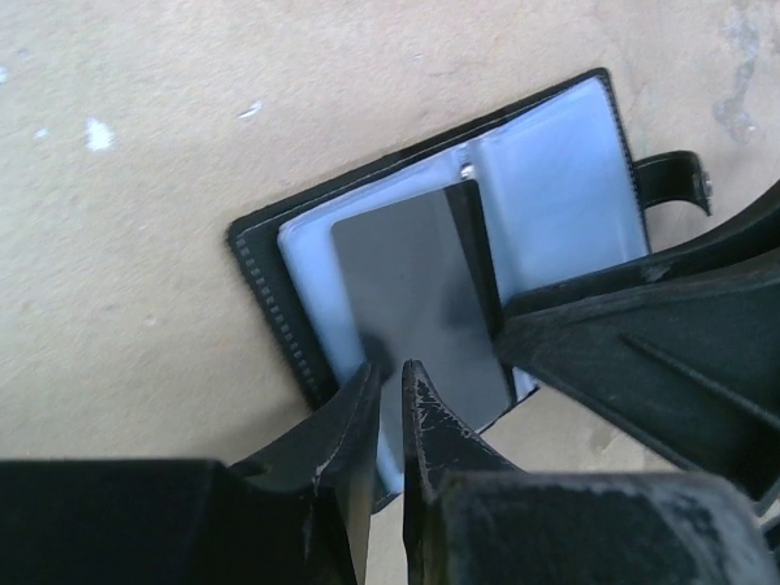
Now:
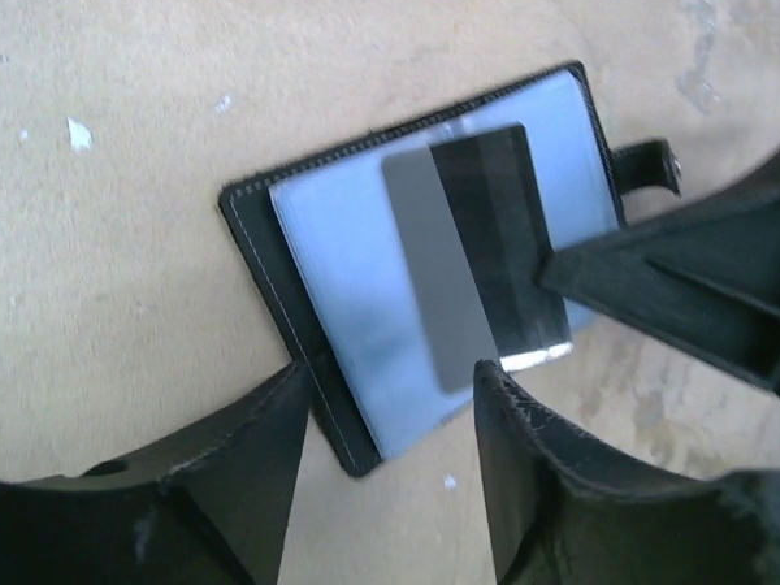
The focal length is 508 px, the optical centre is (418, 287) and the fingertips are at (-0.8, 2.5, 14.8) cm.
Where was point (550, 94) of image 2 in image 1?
[576, 104]
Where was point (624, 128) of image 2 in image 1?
[657, 152]
